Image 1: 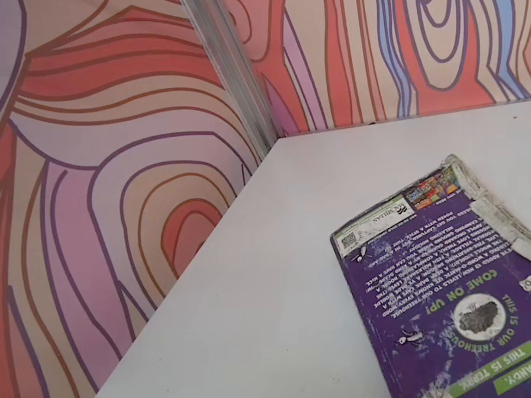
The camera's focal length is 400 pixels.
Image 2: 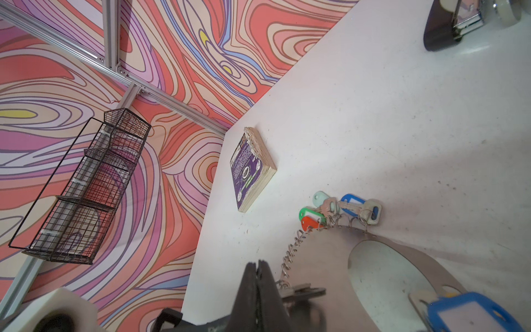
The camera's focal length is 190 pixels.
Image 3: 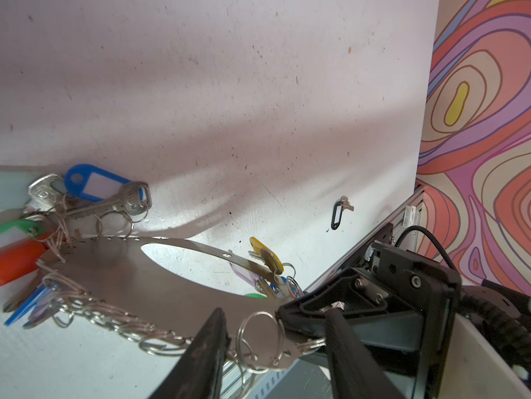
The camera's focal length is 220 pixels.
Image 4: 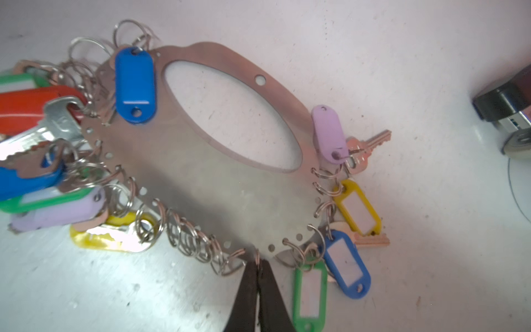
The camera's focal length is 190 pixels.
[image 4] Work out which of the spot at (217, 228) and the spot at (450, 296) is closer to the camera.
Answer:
The spot at (217, 228).
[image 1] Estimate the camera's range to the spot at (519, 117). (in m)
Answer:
0.361 metres.
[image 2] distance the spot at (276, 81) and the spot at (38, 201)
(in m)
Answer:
0.721 metres.
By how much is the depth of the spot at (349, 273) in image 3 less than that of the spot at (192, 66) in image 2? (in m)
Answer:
0.452 metres.
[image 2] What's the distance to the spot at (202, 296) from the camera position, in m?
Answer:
0.466 metres.
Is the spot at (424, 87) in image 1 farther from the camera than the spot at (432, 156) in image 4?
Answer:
Yes.
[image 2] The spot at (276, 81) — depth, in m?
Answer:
0.602 metres.
